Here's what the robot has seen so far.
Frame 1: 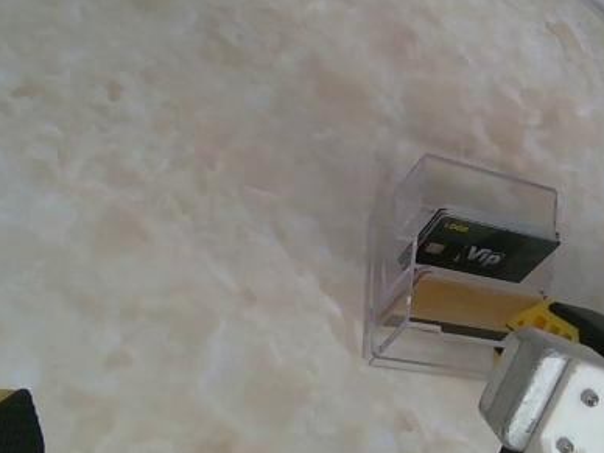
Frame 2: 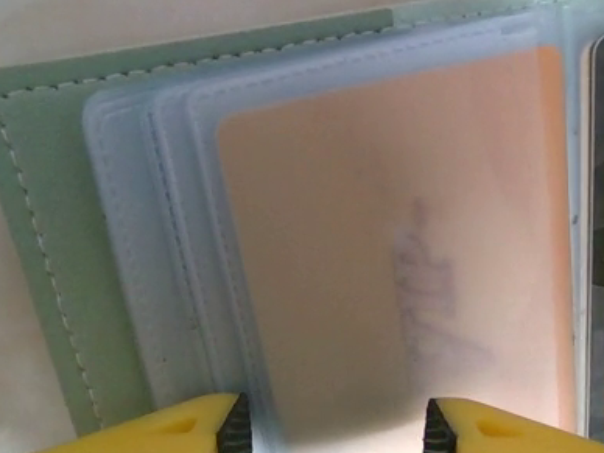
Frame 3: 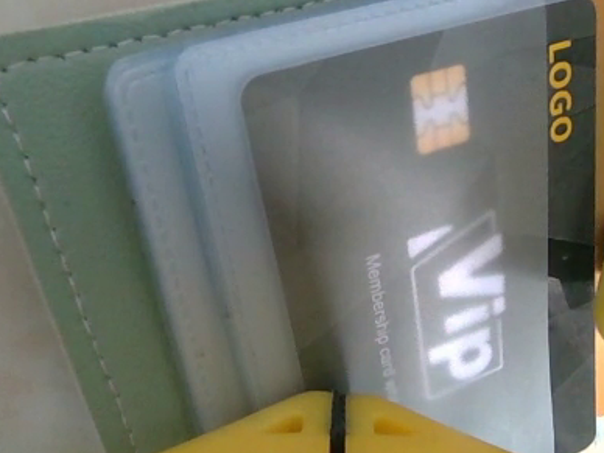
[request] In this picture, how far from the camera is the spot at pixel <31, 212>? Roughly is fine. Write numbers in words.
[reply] seven centimetres
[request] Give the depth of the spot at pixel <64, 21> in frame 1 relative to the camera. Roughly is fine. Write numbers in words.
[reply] thirty-seven centimetres
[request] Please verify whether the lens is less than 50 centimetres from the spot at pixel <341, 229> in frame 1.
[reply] yes
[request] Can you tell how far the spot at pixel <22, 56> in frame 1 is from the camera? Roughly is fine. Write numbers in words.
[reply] thirty-five centimetres
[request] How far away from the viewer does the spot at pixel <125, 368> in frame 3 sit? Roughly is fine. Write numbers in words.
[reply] eight centimetres
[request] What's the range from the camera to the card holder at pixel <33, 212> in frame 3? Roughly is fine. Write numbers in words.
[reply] seven centimetres
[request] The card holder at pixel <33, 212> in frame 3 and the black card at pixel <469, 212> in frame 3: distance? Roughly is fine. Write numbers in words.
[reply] six centimetres
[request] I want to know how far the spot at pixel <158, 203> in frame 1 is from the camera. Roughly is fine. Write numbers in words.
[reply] thirty-six centimetres
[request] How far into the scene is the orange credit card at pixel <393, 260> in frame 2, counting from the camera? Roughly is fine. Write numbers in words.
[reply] ten centimetres
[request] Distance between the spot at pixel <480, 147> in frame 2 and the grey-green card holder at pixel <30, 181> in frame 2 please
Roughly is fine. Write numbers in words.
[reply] seven centimetres
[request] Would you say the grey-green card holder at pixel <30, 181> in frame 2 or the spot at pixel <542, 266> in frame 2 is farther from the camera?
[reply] the spot at pixel <542, 266> in frame 2
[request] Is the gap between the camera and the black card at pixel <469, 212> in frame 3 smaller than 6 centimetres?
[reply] no
